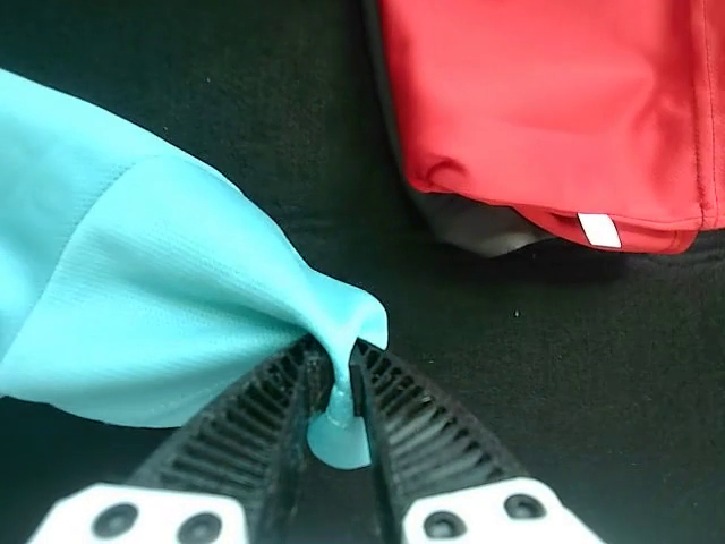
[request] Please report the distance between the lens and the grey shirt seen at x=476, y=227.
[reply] 22.3 cm
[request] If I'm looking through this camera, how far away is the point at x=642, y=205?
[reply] 20.5 cm
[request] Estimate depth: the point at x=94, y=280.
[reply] 13.9 cm
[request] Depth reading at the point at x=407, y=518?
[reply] 7.4 cm
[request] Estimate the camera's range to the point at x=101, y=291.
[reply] 14.0 cm
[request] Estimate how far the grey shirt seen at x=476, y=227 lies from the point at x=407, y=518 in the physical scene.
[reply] 16.4 cm
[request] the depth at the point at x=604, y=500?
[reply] 26.6 cm
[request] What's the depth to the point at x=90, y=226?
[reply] 13.5 cm
